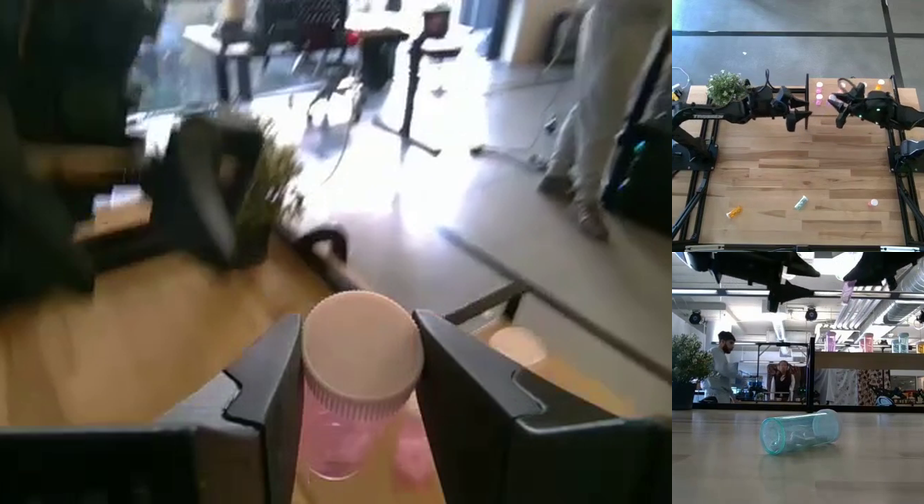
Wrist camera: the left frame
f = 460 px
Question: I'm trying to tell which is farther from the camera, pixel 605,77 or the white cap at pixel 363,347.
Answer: That would be pixel 605,77.

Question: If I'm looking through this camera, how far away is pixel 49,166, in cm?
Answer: 17 centimeters, roughly.

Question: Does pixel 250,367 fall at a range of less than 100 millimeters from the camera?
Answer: Yes

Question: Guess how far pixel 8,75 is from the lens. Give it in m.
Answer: I'd estimate 0.15 meters.

